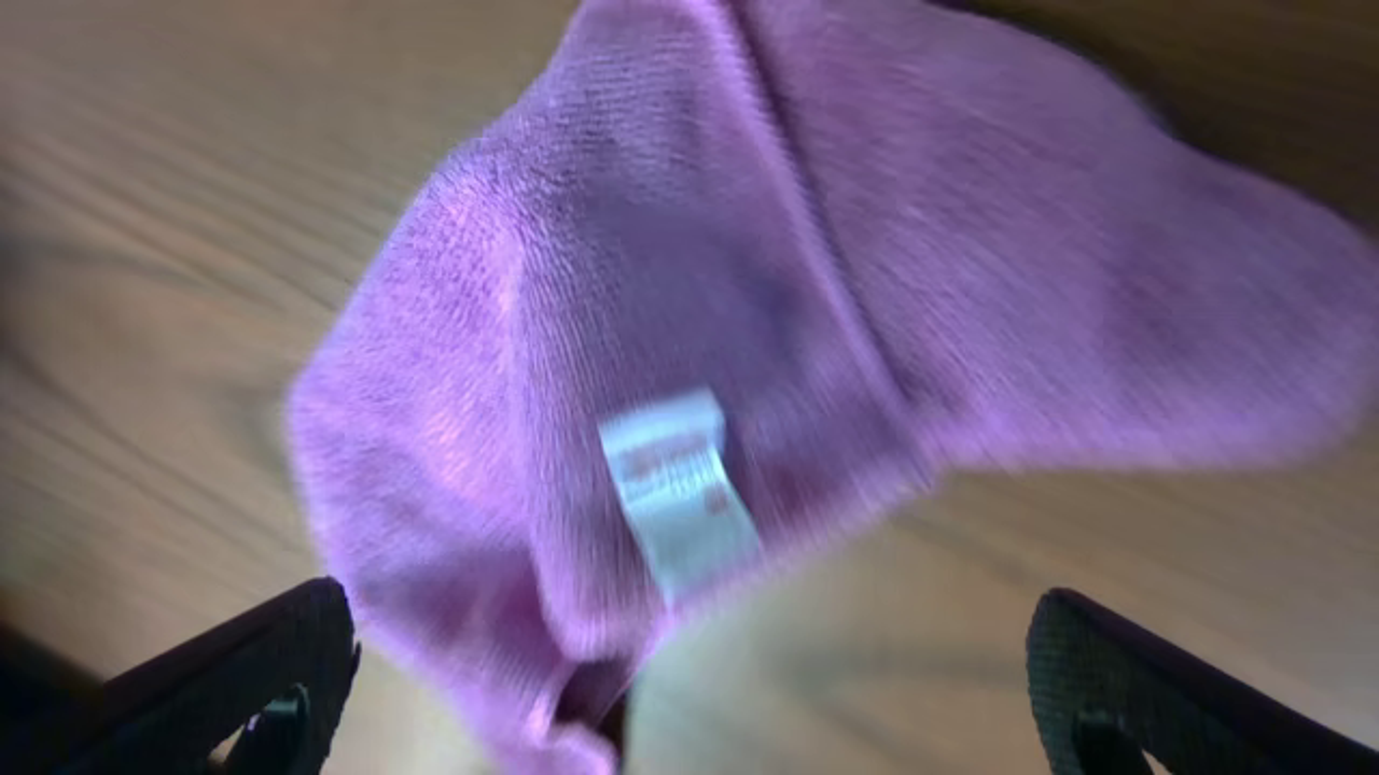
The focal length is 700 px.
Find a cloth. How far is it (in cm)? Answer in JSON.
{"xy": [826, 207], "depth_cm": 15.5}
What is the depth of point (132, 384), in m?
0.235
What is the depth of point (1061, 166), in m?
0.143
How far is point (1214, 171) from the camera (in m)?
0.137
